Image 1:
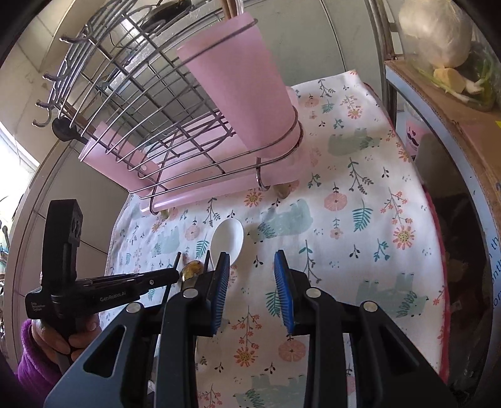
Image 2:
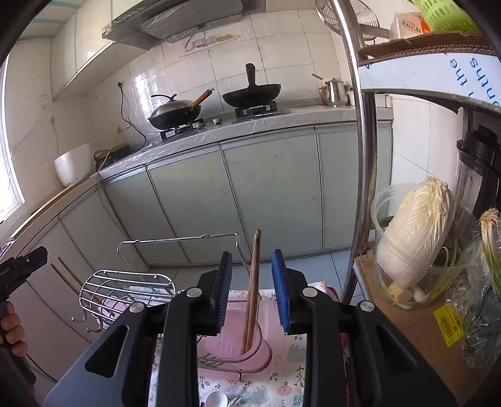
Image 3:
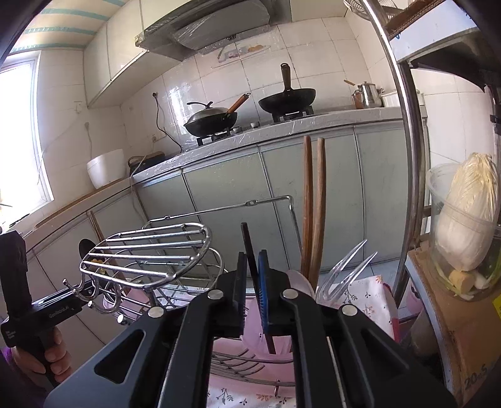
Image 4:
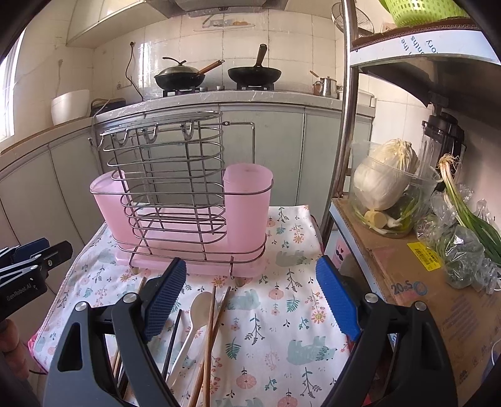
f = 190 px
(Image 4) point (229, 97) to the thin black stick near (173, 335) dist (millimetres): 876
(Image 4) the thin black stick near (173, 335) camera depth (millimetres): 198
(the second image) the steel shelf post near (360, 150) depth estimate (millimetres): 302
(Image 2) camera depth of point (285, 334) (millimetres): 299
